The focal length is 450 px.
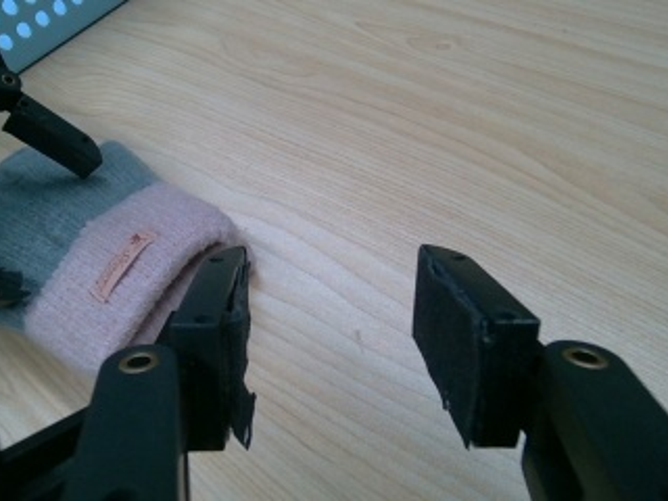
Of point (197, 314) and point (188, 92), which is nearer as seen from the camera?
point (197, 314)

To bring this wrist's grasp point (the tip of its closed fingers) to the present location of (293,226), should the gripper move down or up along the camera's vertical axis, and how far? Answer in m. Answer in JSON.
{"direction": "up", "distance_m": 0.020}

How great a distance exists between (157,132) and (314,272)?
13.3 centimetres

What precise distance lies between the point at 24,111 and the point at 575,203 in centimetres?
25.4

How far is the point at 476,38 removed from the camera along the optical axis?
0.986ft

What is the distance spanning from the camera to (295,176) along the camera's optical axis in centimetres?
23.9

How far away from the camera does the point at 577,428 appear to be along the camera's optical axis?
6.1cm

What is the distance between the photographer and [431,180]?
238mm

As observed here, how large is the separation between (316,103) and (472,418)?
226 mm

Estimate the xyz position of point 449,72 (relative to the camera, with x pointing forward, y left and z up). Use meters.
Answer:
(0.284, -0.070, 0.109)

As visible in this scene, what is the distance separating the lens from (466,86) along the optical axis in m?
0.28

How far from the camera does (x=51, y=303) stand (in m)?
0.16

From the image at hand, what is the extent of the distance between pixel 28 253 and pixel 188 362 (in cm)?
16.3

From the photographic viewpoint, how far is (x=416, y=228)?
8.72 inches

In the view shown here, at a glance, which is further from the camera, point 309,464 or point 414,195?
point 414,195

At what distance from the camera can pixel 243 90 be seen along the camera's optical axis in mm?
277

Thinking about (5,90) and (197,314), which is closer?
(197,314)

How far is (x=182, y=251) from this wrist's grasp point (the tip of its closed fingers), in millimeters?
79

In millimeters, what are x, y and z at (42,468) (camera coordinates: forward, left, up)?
(59, 41, -31)

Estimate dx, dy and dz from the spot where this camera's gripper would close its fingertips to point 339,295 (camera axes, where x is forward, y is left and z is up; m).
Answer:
(0.089, -0.003, -0.011)

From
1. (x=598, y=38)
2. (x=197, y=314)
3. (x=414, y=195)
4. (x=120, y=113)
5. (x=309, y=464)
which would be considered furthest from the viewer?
(x=598, y=38)

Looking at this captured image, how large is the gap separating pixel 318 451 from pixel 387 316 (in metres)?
0.06

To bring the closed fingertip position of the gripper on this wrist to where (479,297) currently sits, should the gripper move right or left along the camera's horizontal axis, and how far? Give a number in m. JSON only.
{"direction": "right", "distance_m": 0.026}

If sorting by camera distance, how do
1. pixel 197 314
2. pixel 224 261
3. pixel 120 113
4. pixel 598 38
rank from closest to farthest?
pixel 197 314 → pixel 224 261 → pixel 120 113 → pixel 598 38

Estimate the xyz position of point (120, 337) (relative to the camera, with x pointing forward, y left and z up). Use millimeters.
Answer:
(152, 75, -30)

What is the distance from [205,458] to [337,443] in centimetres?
4.9

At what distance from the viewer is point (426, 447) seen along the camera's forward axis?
168 millimetres
